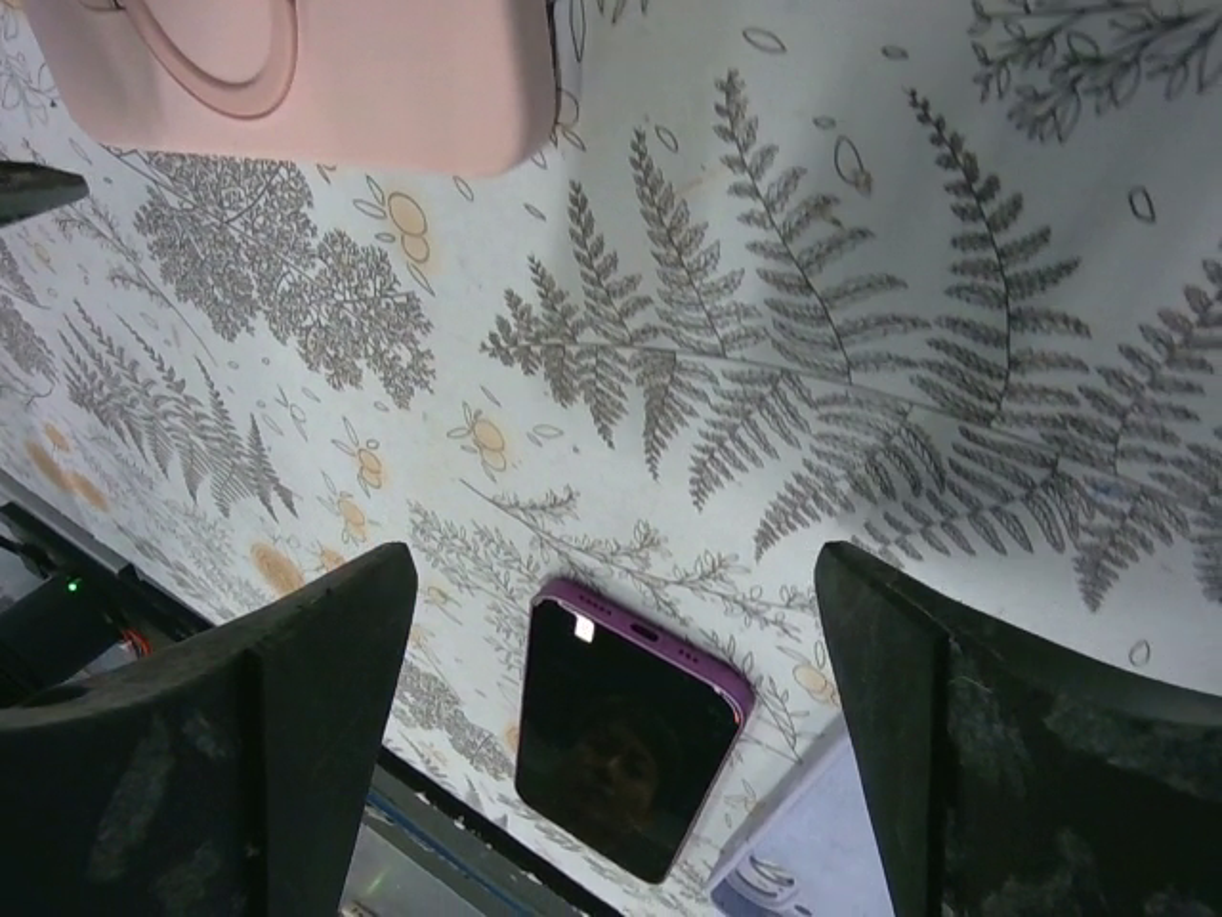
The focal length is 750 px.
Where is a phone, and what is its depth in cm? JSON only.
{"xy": [634, 717], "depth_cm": 23.1}
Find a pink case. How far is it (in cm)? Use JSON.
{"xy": [396, 85], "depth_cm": 14.0}
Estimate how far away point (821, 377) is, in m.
0.140
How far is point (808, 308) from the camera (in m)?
0.133
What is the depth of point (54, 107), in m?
0.221
